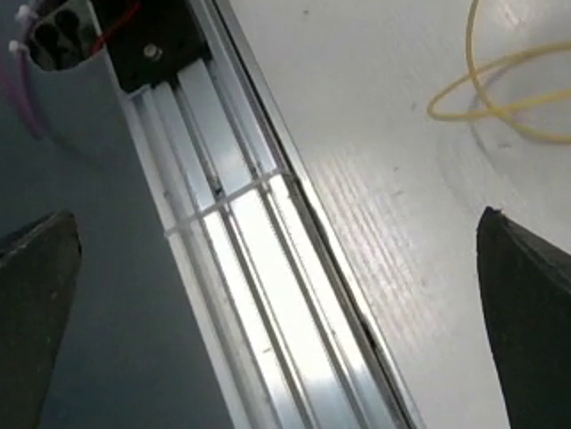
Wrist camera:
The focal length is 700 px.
What's the depth of the silver aluminium rail near x=269, y=296 in this frame? A rough figure will do. Tell me briefly.
Answer: About 425 mm from the camera.
Tell me how far into the scene the spot at pixel x=367, y=153 sits, measured from the camera. A rough figure will do. Tell me briefly.
Answer: About 418 mm.
Tell me how far into the scene the spot at pixel x=546, y=88 sits, measured from the camera. A rough figure will do. Tell me briefly.
Answer: Maybe 381 mm.
Could you estimate how far the spot at pixel x=189, y=29 is from the camera? A rough figure will do. Tell me briefly.
Answer: Depth: 480 mm.
How far back from the lens is the spot at pixel x=546, y=4? A rough figure will do. Tell me briefly.
Answer: That's 390 mm.
Let me know the depth of the spot at pixel x=514, y=166. A rough figure will do. Tell me briefly.
Answer: Approximately 381 mm.
Find the distance between the spot at pixel x=545, y=374 and the camera. A rough figure will do. Tell me briefly.
Answer: Roughly 108 mm from the viewpoint.
How far back from the lens is the spot at pixel x=541, y=216? A rough figure will do. Tell me briefly.
Answer: Estimated at 370 mm.
